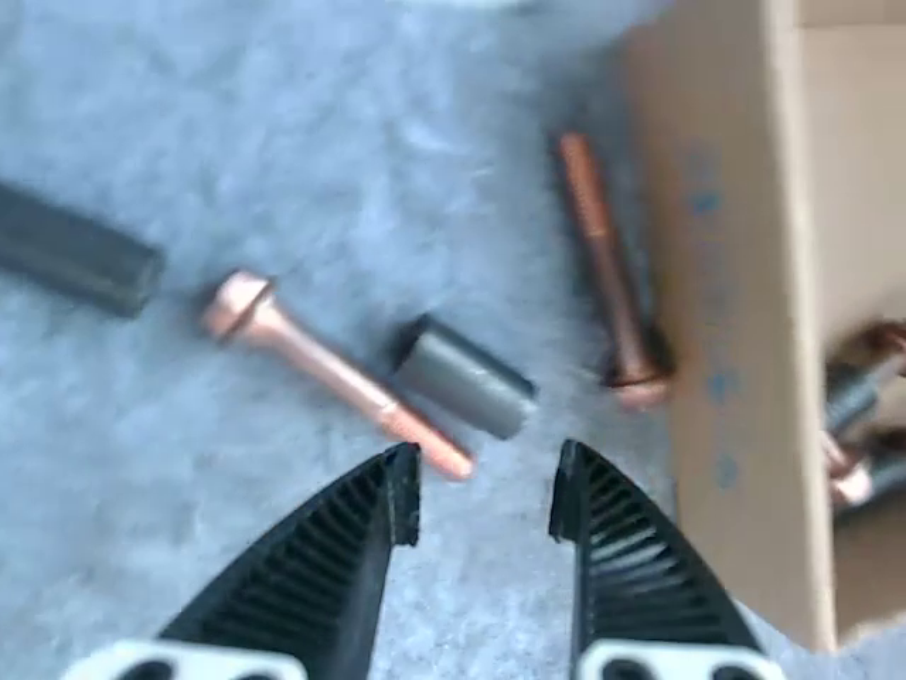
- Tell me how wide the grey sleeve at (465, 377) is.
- 0.017 m.
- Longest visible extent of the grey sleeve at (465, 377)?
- 0.035 m.
